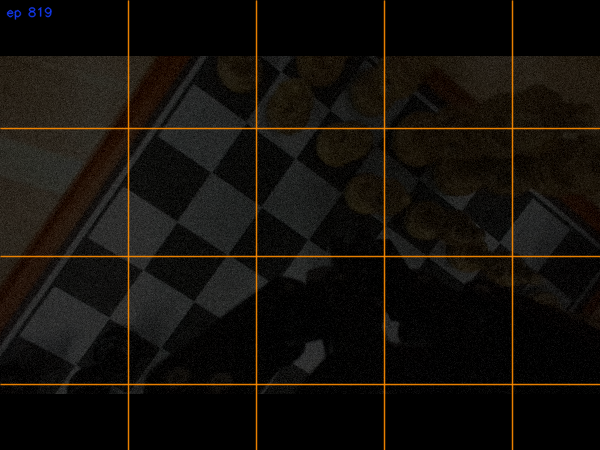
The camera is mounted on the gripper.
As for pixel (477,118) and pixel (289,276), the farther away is pixel (289,276).
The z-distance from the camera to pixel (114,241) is 22 centimeters.
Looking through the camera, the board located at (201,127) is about 22 centimeters away.
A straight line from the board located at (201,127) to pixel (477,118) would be 16 centimeters long.
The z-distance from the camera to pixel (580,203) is 26 centimeters.
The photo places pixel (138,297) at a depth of 23 centimeters.
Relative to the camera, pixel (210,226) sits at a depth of 23 centimeters.
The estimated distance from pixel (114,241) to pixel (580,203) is 34 centimeters.
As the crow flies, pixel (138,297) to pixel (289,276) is 10 centimeters.
